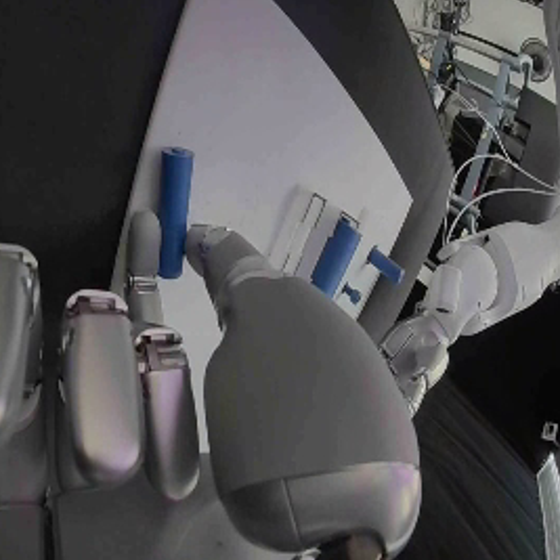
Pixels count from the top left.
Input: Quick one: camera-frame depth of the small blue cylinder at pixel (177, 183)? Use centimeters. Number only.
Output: 11.3
